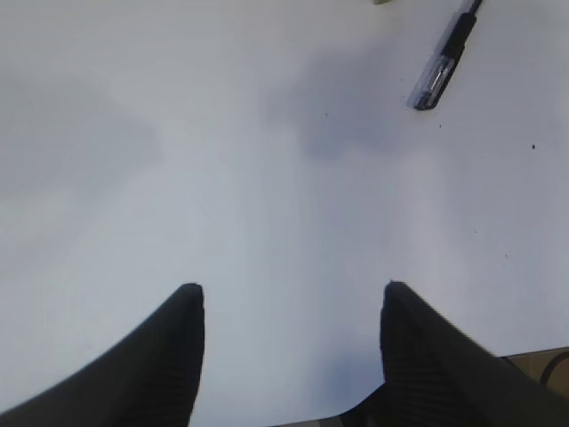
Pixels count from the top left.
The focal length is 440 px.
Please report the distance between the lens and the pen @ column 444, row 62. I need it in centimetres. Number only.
28.4
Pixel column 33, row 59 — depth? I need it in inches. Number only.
10.3
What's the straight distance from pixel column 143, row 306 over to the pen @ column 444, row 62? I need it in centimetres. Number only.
24.8
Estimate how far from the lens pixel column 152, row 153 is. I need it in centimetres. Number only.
27.3
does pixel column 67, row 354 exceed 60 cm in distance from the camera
no
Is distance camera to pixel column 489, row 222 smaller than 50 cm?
yes
